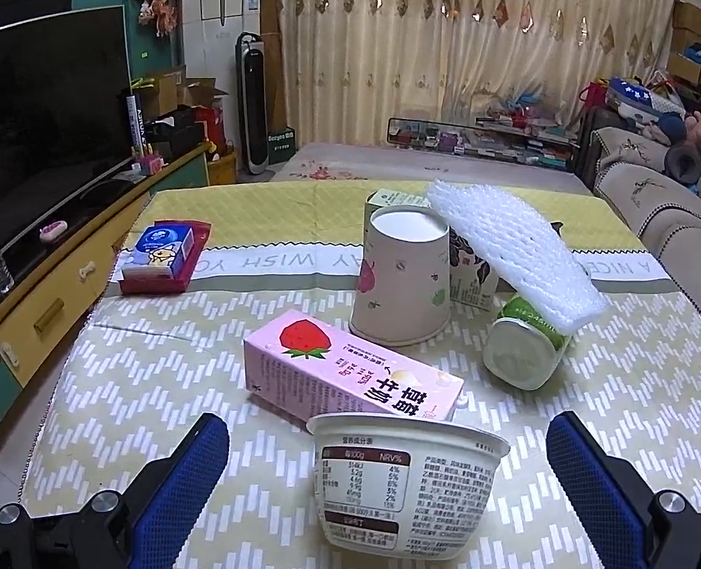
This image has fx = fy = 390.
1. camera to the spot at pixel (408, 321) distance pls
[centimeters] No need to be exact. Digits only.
28
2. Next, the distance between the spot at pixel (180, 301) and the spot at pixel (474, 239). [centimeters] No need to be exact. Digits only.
25
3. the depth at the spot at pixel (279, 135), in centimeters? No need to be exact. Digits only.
263
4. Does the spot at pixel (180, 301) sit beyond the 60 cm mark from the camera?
No
